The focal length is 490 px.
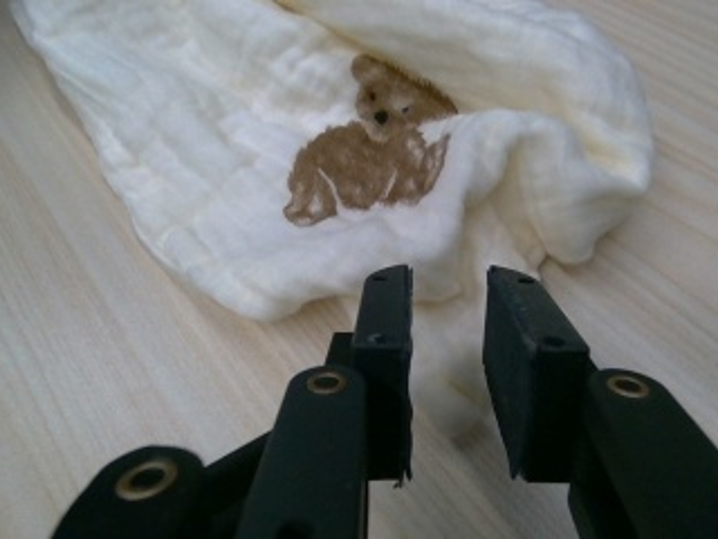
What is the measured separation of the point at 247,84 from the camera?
0.176 m

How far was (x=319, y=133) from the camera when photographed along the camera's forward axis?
162 millimetres

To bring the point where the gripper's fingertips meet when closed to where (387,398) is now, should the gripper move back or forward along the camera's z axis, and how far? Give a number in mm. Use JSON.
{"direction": "back", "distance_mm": 38}

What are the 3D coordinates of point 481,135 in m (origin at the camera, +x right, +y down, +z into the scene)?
(0.029, -0.031, 0.112)

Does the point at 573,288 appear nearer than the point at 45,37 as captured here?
Yes

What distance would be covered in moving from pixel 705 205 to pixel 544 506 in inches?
4.02

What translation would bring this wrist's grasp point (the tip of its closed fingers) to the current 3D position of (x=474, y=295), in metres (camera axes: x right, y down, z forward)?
(0.010, 0.000, 0.007)

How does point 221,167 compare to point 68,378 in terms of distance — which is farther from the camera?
point 221,167

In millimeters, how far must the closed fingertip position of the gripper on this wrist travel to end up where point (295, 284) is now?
34

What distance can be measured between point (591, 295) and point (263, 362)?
9.2 cm

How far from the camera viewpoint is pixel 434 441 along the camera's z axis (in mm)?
118

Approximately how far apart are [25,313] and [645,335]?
17.7cm

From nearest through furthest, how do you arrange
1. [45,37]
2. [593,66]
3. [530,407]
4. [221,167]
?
[530,407]
[593,66]
[221,167]
[45,37]

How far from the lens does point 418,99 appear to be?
15.6cm

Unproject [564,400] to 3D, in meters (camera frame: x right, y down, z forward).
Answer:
(0.030, 0.019, 0.069)

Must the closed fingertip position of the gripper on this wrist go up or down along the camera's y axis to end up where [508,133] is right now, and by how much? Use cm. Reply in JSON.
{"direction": "up", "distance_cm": 3.7}

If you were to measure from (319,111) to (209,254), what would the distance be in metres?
0.064

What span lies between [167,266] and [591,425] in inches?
4.94

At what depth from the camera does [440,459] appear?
11.6cm

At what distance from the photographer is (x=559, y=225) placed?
0.359 ft

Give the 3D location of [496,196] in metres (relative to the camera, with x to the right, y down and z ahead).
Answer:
(0.034, -0.018, 0.117)

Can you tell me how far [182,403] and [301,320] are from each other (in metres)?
0.039

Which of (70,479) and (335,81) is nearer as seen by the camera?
(70,479)

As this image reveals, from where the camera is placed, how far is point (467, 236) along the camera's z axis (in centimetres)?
11.8

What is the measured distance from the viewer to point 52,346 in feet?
0.478

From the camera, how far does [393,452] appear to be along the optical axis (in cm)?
7.5

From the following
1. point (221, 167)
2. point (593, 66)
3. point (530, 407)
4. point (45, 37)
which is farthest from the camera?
point (45, 37)
